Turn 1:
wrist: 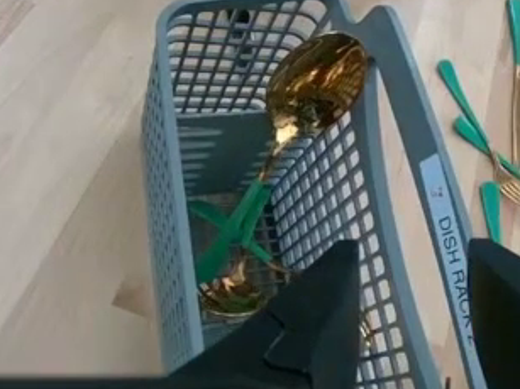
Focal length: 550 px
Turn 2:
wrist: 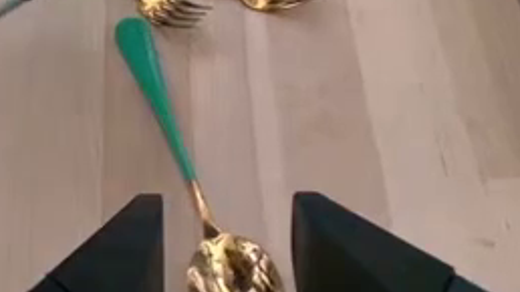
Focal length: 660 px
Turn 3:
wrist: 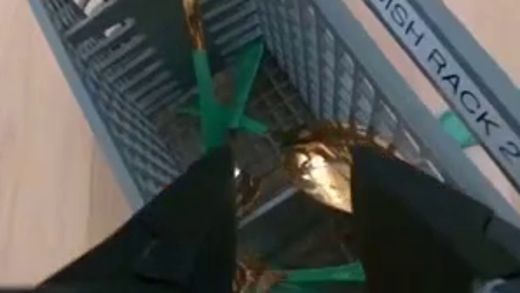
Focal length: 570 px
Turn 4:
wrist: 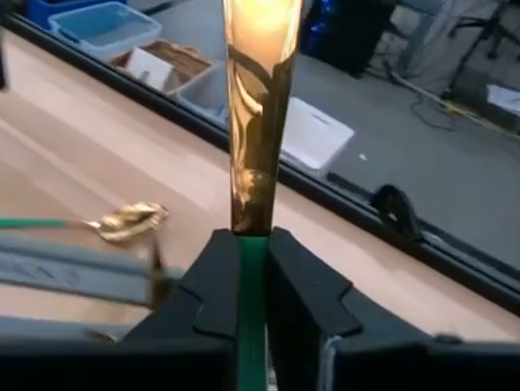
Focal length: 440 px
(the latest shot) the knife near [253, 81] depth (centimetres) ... 8.4
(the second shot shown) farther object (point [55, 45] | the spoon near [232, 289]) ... point [55, 45]
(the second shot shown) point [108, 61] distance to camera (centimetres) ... 36.6
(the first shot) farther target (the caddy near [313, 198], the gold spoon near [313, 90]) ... caddy
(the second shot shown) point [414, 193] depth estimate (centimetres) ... 33.5
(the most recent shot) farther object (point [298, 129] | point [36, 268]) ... point [298, 129]
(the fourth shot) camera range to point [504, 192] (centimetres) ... 241.8
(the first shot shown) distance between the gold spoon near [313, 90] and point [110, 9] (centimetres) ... 24.6
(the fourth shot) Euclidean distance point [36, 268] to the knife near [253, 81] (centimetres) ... 10.4
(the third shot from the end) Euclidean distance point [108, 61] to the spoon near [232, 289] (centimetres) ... 15.2
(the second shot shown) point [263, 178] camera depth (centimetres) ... 33.7
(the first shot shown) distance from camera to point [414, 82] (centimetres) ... 22.6
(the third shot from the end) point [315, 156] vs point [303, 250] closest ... point [303, 250]
